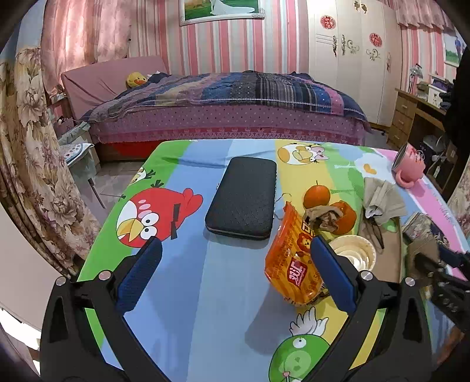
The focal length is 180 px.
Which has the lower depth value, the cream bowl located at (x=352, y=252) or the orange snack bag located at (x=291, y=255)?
The orange snack bag
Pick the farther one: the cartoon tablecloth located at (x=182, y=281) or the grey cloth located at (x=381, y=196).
The grey cloth
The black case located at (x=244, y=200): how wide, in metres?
0.080 metres
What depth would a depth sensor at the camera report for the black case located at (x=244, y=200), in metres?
0.235 metres
